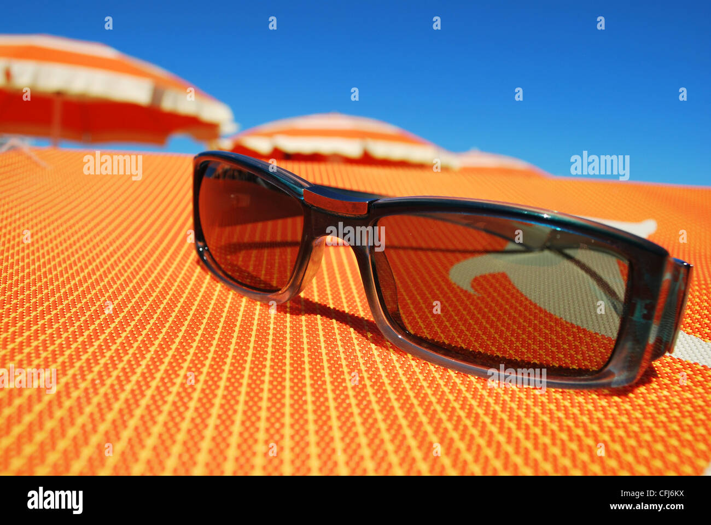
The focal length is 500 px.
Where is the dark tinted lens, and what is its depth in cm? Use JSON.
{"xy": [502, 290], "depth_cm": 12.7}
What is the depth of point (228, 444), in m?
0.08
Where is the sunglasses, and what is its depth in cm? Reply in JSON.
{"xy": [452, 272], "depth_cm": 13.4}
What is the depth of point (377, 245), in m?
0.14
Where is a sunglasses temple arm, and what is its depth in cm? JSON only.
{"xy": [670, 306], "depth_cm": 10.2}
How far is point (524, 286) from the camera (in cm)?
12.4
